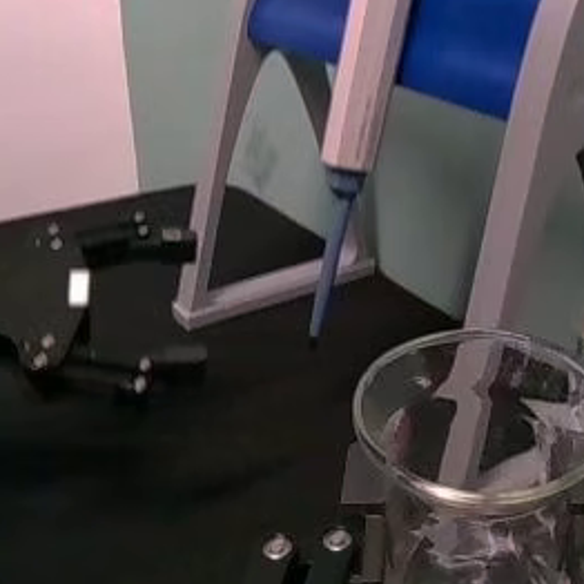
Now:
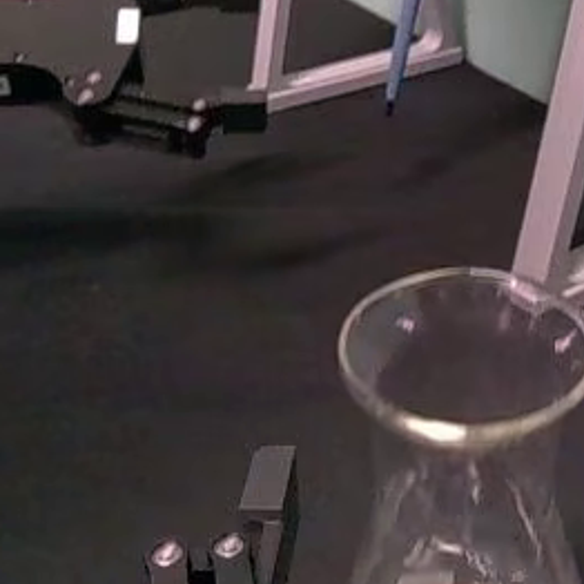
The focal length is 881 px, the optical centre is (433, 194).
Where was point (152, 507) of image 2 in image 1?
out of view
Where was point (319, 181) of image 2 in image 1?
[244, 404]
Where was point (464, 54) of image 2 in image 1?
[377, 265]
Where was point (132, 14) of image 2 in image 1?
[83, 275]
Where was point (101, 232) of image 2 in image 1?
[31, 464]
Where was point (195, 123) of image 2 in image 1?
[140, 383]
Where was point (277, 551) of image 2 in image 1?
on the gripper
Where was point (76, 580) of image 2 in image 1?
out of view
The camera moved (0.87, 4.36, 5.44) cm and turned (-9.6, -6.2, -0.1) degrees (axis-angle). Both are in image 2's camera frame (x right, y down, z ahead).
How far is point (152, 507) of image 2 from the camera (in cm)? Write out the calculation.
Match in image 1: out of view, so can't triangulate
Depth by eye ~ 30.3 cm
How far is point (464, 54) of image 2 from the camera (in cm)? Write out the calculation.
Match in image 1: (377, 265)
Lens distortion: small
Corrected for the turn = (377, 265) rotated by (9.6, 6.2, 0.1) degrees = (473, 117)
Disparity in y = 117 - 54 = 63 px
Pixels from centre = 117 - 194 = -77 px
Depth = (focal length * move down - pixels from centre * move ahead) / disparity = (881 * 4.36 - (-77) * 5.44) / 63 = (3841.16 - (-418.88)) / 63 = 4260.04 / 63 = 67.6 cm
